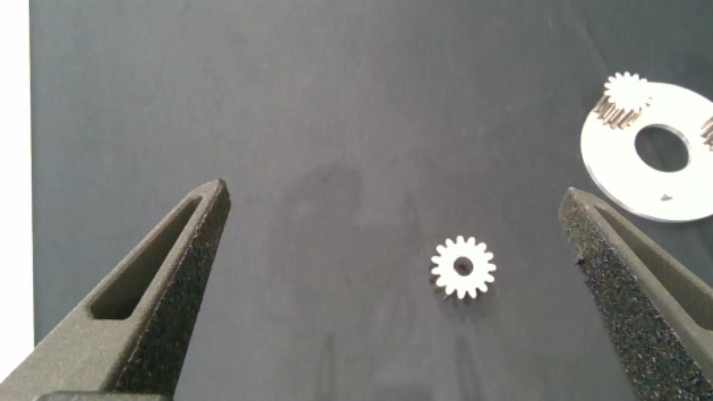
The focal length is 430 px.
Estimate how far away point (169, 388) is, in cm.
8.3
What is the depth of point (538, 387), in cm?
33.3
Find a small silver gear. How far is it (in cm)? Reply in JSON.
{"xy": [625, 100], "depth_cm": 38.1}
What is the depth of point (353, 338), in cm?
35.6
